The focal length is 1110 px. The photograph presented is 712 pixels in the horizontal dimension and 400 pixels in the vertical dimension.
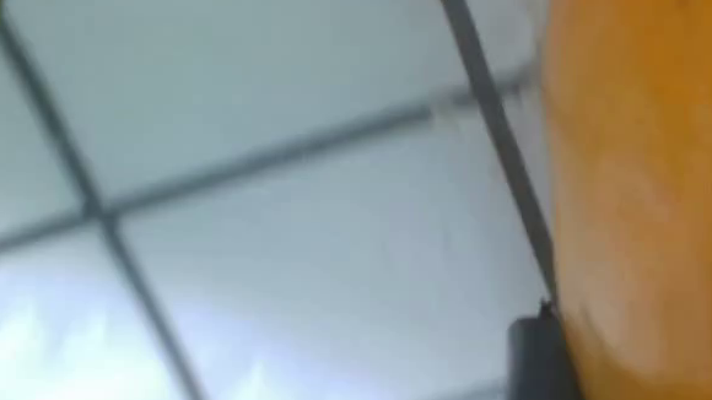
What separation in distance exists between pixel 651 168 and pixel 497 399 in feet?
0.24

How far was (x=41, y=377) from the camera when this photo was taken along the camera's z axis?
0.15 metres

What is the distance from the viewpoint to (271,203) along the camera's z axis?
0.14 metres

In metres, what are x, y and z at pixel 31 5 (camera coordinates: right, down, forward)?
(-0.037, -0.022, 0.127)

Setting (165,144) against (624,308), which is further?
(165,144)

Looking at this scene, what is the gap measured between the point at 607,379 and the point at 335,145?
0.175 ft

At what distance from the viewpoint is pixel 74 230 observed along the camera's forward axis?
138mm

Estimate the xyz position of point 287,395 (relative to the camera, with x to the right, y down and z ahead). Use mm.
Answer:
(-9, 25, 145)

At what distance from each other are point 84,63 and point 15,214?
22mm

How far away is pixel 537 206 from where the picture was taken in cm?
13.3

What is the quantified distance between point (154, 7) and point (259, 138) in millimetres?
19

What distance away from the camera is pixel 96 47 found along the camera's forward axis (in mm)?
128

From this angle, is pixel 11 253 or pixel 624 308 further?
pixel 11 253

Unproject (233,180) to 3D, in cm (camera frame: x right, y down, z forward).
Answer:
(-1.5, -0.2, 13.4)

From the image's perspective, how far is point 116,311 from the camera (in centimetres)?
14.2

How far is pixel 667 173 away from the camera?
0.243 ft

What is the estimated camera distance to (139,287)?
140 mm

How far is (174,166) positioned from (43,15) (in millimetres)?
23

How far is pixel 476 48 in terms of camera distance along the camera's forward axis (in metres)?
0.13
